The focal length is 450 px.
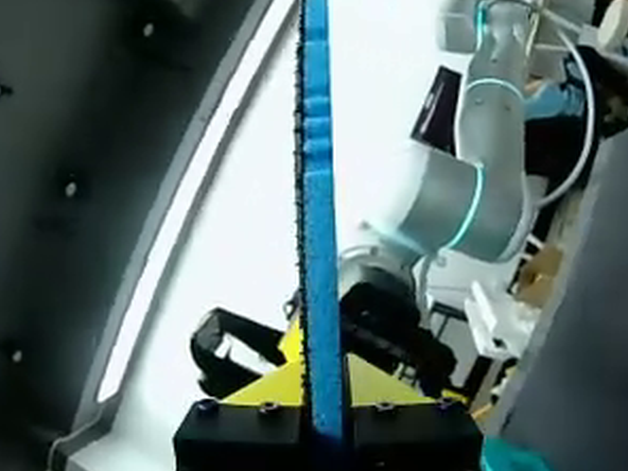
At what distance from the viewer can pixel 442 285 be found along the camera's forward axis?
307.0cm

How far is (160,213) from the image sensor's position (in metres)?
2.964

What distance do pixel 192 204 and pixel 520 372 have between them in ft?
9.451

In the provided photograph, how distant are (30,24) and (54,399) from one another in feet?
9.270

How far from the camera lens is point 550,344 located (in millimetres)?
809

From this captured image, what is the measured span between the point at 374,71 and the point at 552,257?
1847 mm

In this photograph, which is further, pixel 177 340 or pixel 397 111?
pixel 177 340

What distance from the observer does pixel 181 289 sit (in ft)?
11.050

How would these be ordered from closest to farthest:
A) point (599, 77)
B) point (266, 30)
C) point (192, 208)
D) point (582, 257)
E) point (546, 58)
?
point (582, 257) < point (599, 77) < point (546, 58) < point (266, 30) < point (192, 208)

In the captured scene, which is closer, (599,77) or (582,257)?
(582,257)

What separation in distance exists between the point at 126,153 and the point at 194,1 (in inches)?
48.07

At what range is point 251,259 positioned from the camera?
10.697ft

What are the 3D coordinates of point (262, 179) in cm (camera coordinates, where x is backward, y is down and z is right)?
(-326.6, -40.9, -38.3)

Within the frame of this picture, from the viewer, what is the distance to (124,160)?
305.2 cm

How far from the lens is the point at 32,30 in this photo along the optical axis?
1.940 meters

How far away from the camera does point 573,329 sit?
0.736 meters

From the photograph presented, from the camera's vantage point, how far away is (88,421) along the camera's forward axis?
3235 millimetres

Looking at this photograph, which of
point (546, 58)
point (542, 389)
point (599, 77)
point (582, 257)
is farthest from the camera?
point (546, 58)

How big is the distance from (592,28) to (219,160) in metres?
2.853

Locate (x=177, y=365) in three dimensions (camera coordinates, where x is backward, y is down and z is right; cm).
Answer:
(-336.6, 105.6, -108.6)

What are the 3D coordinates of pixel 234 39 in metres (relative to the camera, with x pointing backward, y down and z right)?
(-2.991, -1.407, -0.588)

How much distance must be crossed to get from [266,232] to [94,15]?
1.926 meters

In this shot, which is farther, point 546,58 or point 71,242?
point 71,242
